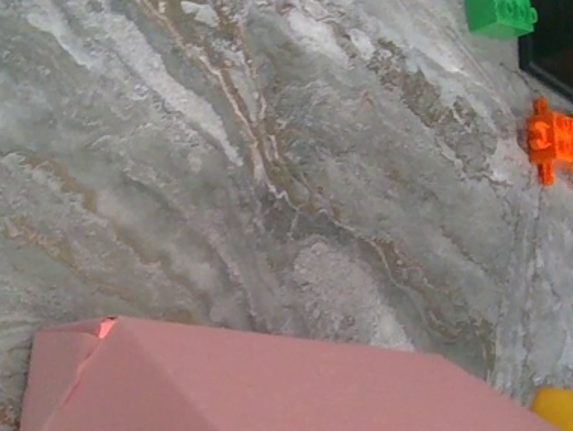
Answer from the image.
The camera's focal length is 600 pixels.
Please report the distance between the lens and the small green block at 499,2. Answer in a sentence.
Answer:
The distance between the camera and the small green block at 499,2 comes out to 0.355 m.
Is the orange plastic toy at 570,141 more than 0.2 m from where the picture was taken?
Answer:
yes
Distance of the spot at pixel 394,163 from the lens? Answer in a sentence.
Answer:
Measured from the camera, the spot at pixel 394,163 is 0.301 m away.
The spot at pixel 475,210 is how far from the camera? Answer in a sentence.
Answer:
From the lens, the spot at pixel 475,210 is about 0.347 m away.
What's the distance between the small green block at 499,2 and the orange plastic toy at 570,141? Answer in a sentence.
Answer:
The orange plastic toy at 570,141 lies at a distance from the small green block at 499,2 of about 0.111 m.
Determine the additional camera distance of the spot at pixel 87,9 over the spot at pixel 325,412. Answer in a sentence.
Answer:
The spot at pixel 87,9 sits deeper in the scene than the spot at pixel 325,412, by 0.060 m.
